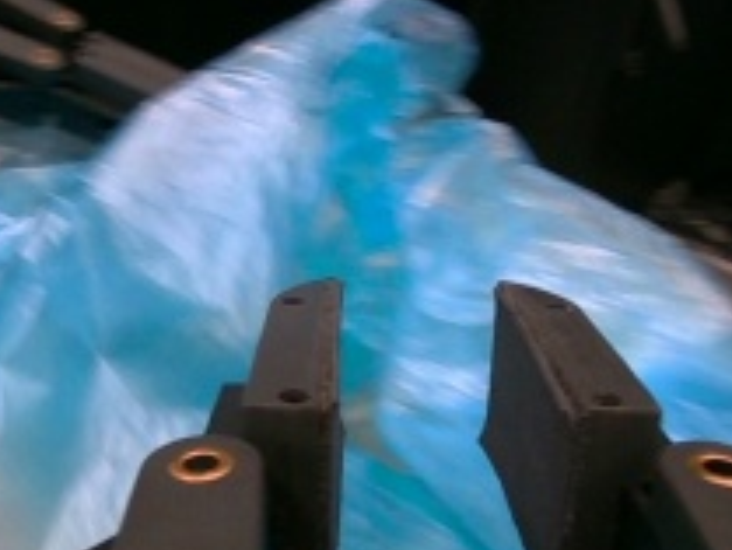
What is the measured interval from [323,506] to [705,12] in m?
1.847

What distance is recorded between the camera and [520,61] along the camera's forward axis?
56.19 inches

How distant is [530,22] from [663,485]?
1.415 meters

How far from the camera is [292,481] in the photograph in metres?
0.076

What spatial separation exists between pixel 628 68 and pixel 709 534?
5.011ft

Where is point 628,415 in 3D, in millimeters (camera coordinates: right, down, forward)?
(26, 14, 75)

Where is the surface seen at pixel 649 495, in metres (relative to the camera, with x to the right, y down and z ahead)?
(0.028, 0.022, 0.075)

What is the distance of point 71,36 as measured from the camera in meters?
0.213

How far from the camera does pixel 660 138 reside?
1.857 metres

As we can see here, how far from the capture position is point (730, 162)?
2.007 metres

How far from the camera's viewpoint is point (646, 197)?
2023 millimetres

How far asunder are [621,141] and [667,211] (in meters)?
0.471

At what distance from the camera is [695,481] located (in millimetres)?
67

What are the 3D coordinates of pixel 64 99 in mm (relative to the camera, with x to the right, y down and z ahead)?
(-79, -46, 200)

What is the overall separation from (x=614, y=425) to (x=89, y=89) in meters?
0.176

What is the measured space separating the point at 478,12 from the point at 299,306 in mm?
1354

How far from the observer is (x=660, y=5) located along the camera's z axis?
4.493 feet

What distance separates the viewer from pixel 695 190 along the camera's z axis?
2.099 meters
